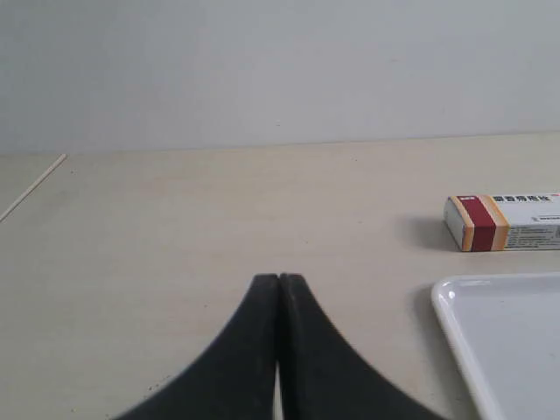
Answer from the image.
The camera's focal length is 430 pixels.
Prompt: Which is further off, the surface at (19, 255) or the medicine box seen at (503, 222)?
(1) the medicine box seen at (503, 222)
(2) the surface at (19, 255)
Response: 2

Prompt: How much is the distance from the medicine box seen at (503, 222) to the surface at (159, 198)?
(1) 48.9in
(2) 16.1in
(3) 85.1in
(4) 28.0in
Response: 2

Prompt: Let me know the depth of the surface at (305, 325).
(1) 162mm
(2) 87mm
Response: 2

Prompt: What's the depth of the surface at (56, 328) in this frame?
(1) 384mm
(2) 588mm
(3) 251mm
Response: 1

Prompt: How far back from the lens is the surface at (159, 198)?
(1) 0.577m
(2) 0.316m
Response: 1

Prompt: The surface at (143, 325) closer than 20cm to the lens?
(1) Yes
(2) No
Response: 2

